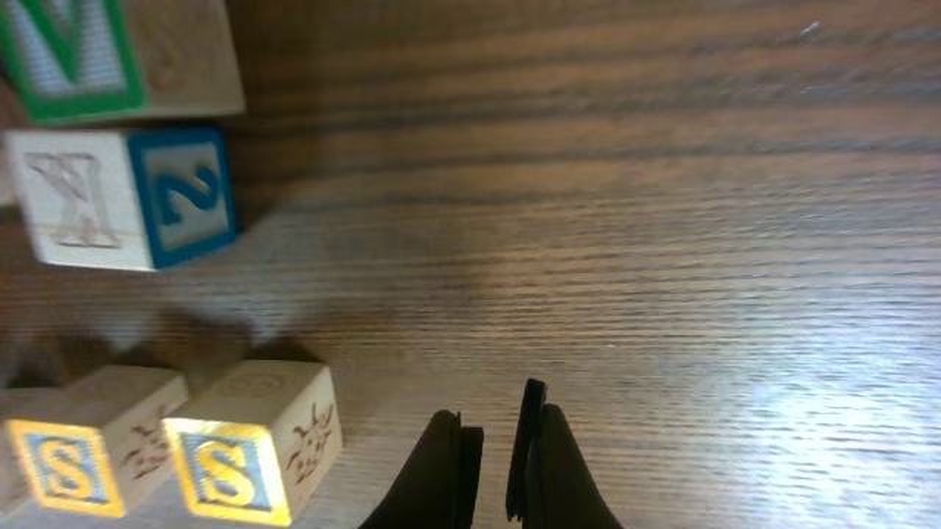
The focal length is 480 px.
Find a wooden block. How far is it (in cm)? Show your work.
Pixel: (125, 191)
Opposite edges: (121, 131), (123, 267)
Size in the image = √((123 − 121)² + (267 − 131)²) = 136 px
Actual size ≈ 3.0 cm
Depth = focal length × actual size / size in the image = 480 × 3.0 / 136 = 10.6 cm
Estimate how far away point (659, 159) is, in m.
0.10
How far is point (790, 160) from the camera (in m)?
0.10
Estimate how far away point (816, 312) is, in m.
0.11
